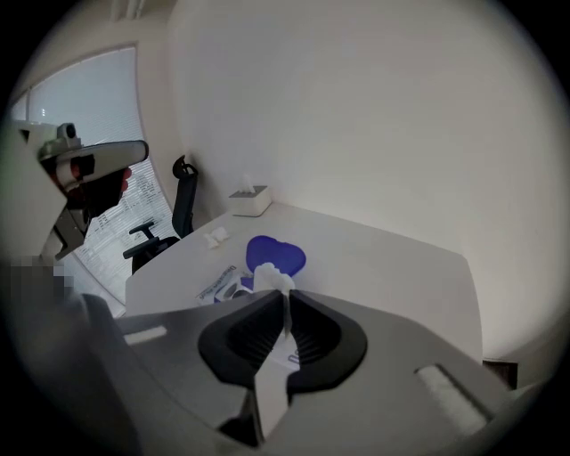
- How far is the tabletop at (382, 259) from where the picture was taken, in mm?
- 236 mm
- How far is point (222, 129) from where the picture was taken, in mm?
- 469 mm
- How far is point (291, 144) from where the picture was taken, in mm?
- 344 mm
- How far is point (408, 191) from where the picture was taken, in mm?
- 229 mm
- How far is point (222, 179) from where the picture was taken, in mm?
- 653 mm
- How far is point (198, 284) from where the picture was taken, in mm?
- 238 mm
